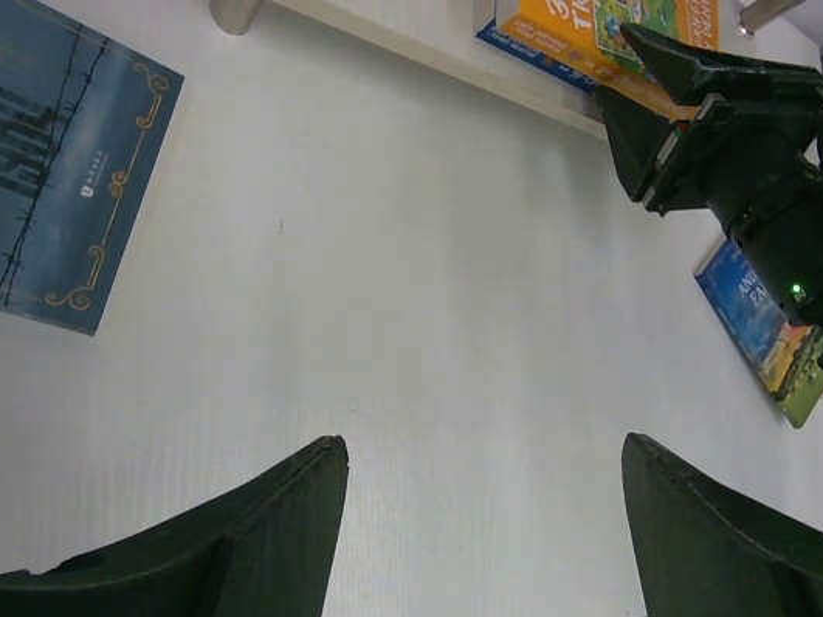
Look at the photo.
Moving rightward in the image from the blue-spined book near (x=73, y=107), is the gripper heading toward or away from the yellow book near (x=575, y=31)?
1) away from 2) toward
Answer: 2)
If the image were rotated by two quarter turns, would the yellow book near (x=575, y=31) sit on the right or left?
1) left 2) right
Answer: 1)
Which side, left or right, should the arm veer to avoid clipping the blue-spined book near (x=73, y=107)?
1) right 2) left
Answer: 1)
